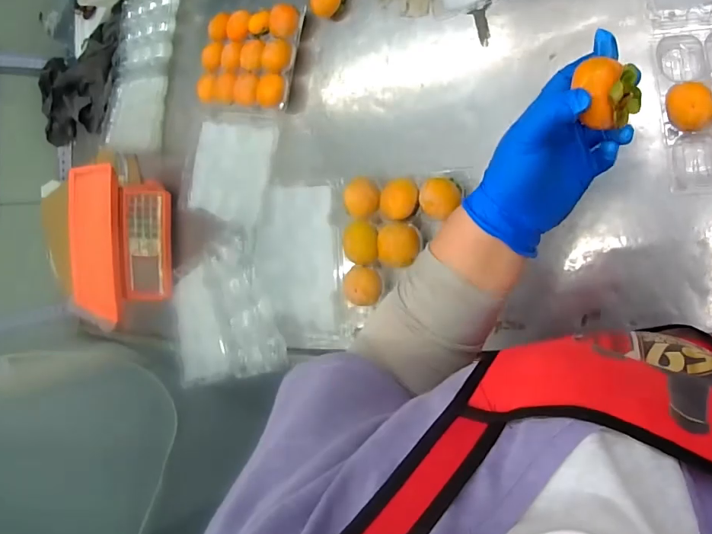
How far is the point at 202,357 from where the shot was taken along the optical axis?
783 mm

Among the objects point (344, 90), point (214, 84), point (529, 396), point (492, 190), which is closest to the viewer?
point (529, 396)

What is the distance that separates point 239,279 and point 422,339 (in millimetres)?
398

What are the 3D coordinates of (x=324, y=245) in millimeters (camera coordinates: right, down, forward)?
(-43, -28, 631)

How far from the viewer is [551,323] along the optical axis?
0.49 meters

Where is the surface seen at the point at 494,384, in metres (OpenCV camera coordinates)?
(0.070, 0.063, 0.235)

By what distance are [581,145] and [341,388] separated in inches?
9.79

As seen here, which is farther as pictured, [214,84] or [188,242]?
[188,242]

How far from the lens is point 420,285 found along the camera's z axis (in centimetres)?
35.6

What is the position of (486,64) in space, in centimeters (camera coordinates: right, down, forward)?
(14.3, -23.0, 48.3)

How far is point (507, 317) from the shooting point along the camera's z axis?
526mm

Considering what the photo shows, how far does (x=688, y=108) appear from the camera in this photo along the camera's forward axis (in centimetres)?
34.0

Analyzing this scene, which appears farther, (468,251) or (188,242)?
(188,242)

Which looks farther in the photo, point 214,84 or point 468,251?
point 214,84

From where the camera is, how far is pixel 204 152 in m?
0.74

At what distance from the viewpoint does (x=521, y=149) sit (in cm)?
29.0

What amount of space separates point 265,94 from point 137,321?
0.66 metres

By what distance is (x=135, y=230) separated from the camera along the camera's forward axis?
32.27 inches

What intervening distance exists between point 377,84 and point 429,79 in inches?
2.79

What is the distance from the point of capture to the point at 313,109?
0.62m

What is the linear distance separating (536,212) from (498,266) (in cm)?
4.7

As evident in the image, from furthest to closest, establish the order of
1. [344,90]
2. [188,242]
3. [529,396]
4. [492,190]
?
[188,242]
[344,90]
[492,190]
[529,396]

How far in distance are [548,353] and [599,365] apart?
0.106 ft
